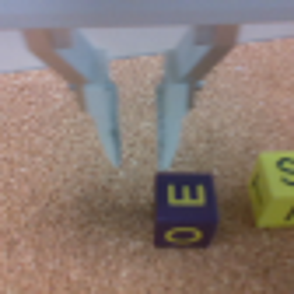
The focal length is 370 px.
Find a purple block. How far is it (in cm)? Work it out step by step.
Position in the image: (187, 215)
Edges: (187, 173), (187, 246)
Span in pixels = 246 - 173 = 73 px
Physical span ≈ 4.5 cm
Depth = focal length * physical span / span in pixels = 370 * 4.5 / 73 = 22.8 cm
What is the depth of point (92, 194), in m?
0.25
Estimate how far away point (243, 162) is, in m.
0.28
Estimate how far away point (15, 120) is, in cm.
29.6
